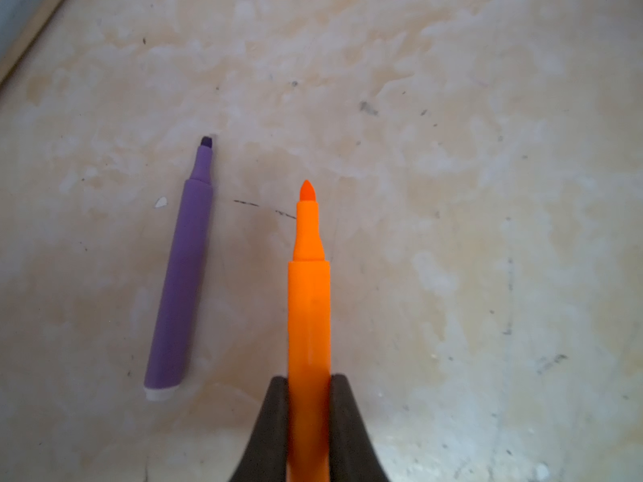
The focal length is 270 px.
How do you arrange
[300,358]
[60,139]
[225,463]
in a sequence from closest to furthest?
1. [300,358]
2. [225,463]
3. [60,139]

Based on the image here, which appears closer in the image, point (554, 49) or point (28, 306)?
point (28, 306)

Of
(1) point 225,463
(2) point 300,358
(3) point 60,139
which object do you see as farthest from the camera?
(3) point 60,139

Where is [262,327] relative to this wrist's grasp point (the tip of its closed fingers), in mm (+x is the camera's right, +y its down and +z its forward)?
(-24, -9, 38)

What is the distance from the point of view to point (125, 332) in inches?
5.21

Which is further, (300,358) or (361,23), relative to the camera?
(361,23)

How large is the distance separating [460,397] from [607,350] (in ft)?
0.242

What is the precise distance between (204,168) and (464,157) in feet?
0.460

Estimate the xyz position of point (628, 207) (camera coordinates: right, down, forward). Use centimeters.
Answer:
(15.9, -1.6, 15.0)

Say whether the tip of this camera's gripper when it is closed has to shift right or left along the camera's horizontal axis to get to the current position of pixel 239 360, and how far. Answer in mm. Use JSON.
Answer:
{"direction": "left", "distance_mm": 35}

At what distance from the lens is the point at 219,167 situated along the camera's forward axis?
0.487 ft

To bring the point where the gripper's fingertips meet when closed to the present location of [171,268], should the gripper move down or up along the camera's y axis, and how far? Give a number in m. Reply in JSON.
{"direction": "up", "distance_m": 0.037}

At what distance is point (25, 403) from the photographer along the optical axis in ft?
0.413

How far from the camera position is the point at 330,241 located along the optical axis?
143 millimetres

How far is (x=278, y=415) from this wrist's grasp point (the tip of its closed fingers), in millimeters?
23

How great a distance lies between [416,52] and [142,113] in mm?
166

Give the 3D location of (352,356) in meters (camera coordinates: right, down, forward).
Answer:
(0.015, 0.053, 0.133)

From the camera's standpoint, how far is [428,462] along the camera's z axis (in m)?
0.127

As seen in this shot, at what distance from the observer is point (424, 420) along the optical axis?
0.130 meters

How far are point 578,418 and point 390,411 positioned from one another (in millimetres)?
86

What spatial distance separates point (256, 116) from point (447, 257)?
0.127 metres

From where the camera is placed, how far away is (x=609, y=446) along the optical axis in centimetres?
13.0

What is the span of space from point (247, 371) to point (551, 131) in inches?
7.95

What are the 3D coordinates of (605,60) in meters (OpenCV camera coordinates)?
(0.163, -0.098, 0.164)

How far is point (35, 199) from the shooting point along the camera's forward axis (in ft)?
0.470

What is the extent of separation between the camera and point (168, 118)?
0.153m
